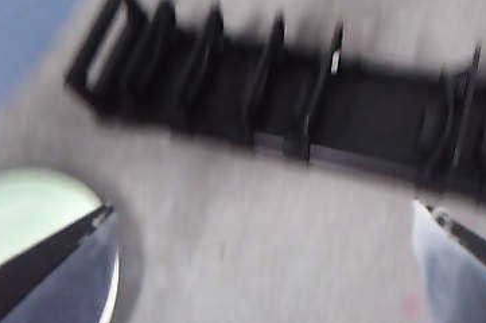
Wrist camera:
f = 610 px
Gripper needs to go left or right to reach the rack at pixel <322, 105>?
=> Right
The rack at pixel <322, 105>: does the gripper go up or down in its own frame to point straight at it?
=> Down
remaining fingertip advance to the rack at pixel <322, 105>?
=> 41.5 cm
